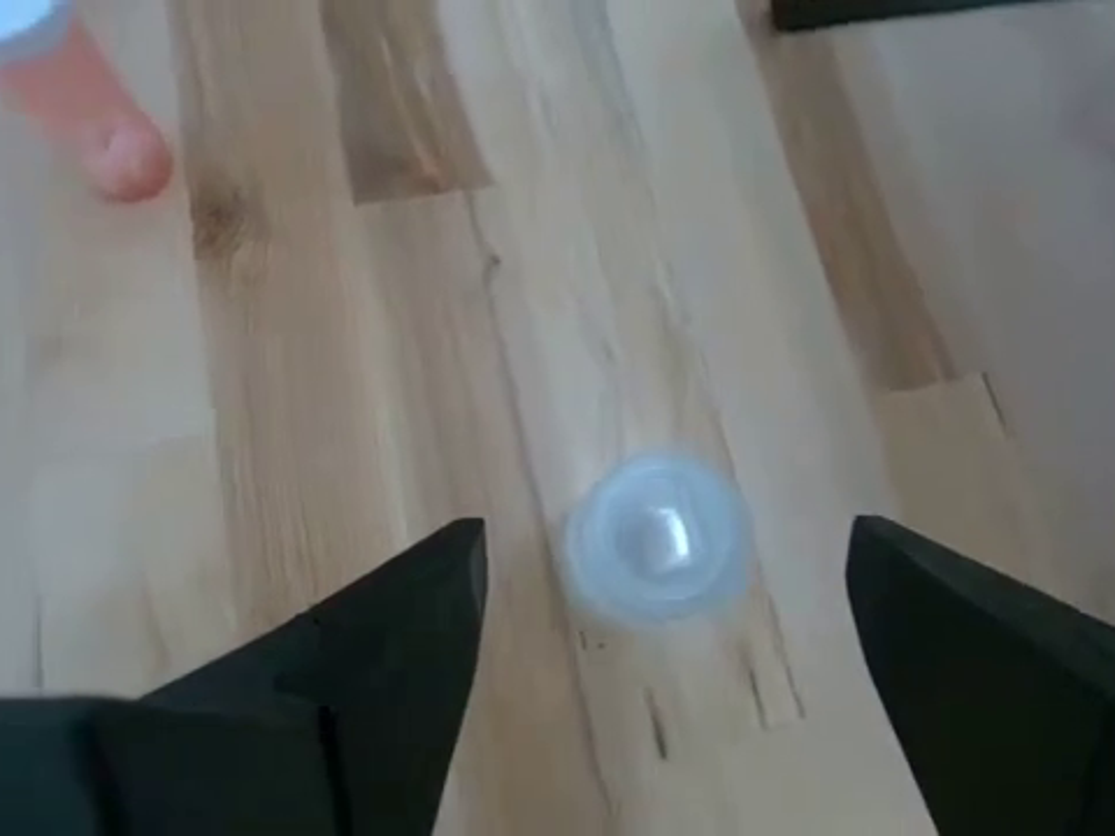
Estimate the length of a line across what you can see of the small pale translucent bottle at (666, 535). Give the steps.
Actual size ≈ 5.1 cm
Edges: (565, 561), (748, 515)
Apparent size = sqrt((748 - 565)^2 + (561 - 515)^2) = 189 px
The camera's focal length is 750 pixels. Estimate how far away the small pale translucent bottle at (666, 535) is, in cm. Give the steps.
Depth = focal length * actual size / apparent size = 750 * 5.1 / 189 = 20.2 cm
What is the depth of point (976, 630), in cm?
7.5
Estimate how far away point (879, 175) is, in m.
0.24
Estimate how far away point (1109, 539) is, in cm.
21.4
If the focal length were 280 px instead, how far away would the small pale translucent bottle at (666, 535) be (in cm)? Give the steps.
Depth = focal length * actual size / apparent size = 280 * 5.1 / 189 = 7.6 cm
